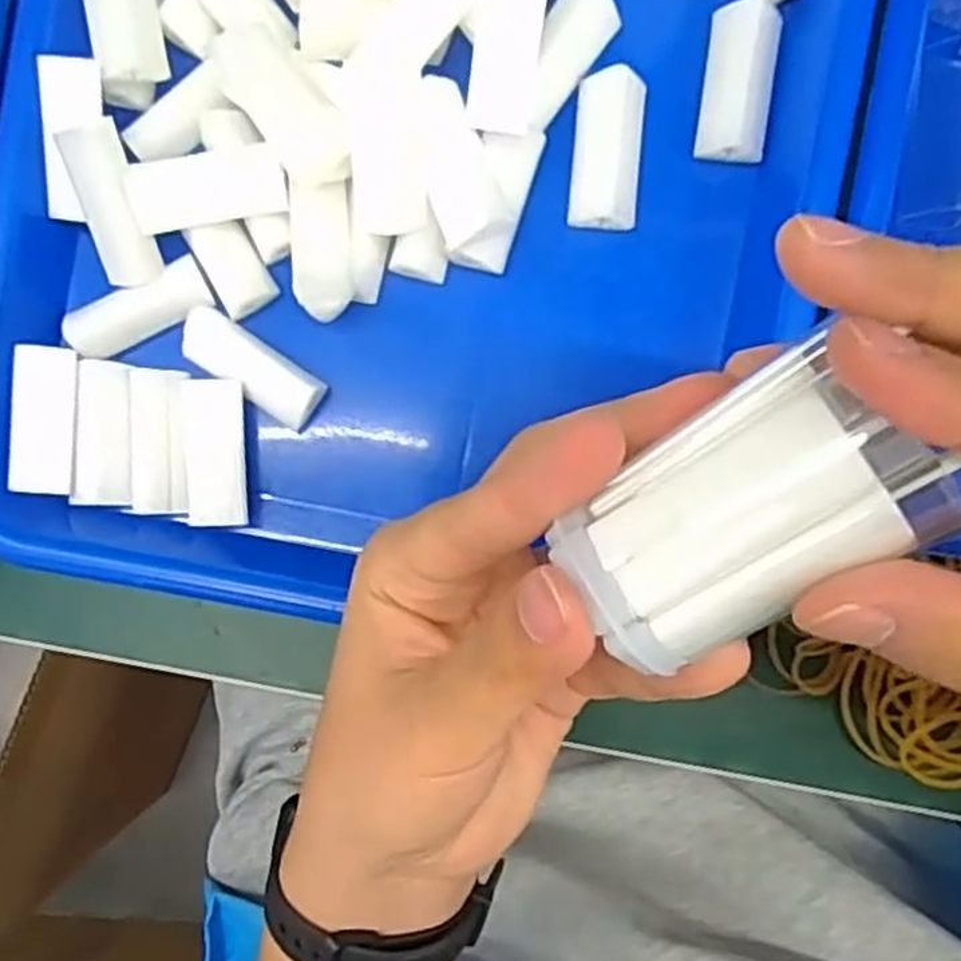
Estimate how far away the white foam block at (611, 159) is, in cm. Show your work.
Edge pixels: (614, 64), (600, 230)
True size ≈ 5.2 cm
Apparent size = √((614 − 600)² + (230 − 64)²) = 167 px
Focal length ≈ 920 px
Depth = focal length × true size / apparent size = 920 × 5.2 / 167 = 28.6 cm
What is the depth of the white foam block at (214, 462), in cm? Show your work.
Edge pixels: (210, 379), (218, 528)
True size ≈ 4.7 cm
Apparent size = √((218 − 210)² + (528 − 379)²) = 149 px
Depth = focal length × true size / apparent size = 920 × 4.7 / 149 = 29.0 cm
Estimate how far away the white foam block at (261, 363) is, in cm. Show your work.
Edge pixels: (184, 324), (314, 413)
True size ≈ 5.0 cm
Apparent size = √((314 − 184)² + (413 − 324)²) = 158 px
Depth = focal length × true size / apparent size = 920 × 5.0 / 158 = 29.1 cm
